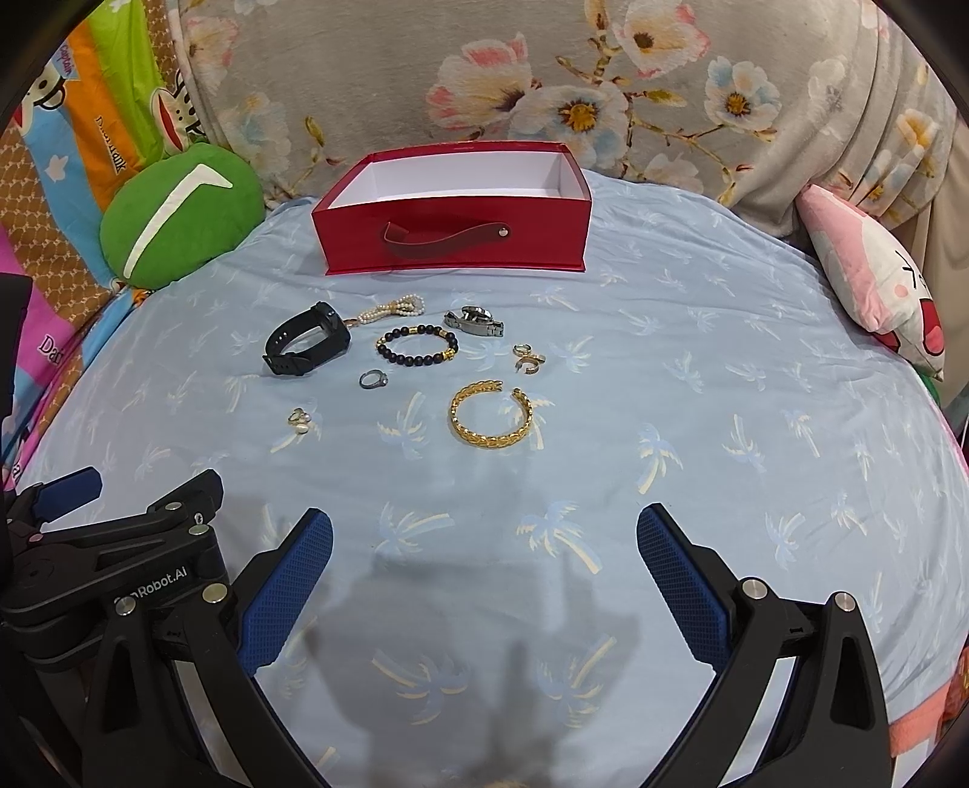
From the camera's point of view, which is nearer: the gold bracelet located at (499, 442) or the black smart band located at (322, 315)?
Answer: It's the gold bracelet.
